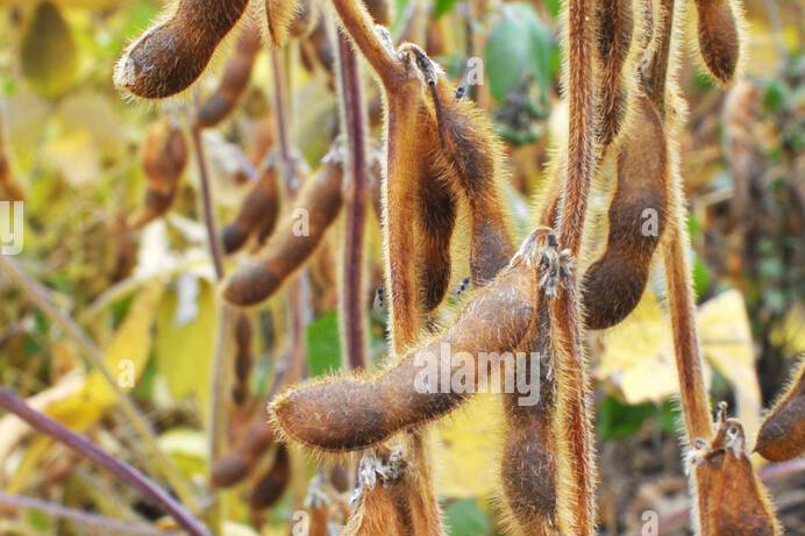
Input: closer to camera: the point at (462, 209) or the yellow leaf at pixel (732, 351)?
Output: point at (462, 209)
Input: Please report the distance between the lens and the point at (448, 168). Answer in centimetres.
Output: 32.3
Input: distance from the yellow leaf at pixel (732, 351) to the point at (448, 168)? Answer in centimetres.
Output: 23.7
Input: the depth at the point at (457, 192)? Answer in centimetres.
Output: 32.6
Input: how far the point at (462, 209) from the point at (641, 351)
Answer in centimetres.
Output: 21.4
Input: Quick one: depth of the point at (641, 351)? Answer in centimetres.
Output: 53.7
